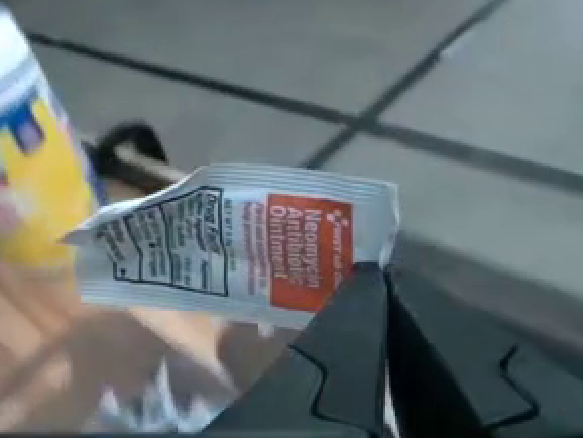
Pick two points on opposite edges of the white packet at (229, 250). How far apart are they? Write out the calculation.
Actual span ≈ 2.7 cm
Edges: (222, 313), (239, 164)
Span in pixels = sqrt((239 - 222)^2 + (313 - 164)^2) = 150 px
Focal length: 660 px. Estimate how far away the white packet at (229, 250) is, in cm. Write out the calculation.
Distance = focal length * actual span / span in pixels = 660 * 2.7 / 150 = 11.9 cm
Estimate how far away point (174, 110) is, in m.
2.707
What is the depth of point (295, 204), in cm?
11.0
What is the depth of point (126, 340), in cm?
42.7
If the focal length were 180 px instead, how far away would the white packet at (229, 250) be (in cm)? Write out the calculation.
Distance = focal length * actual span / span in pixels = 180 * 2.7 / 150 = 3.2 cm
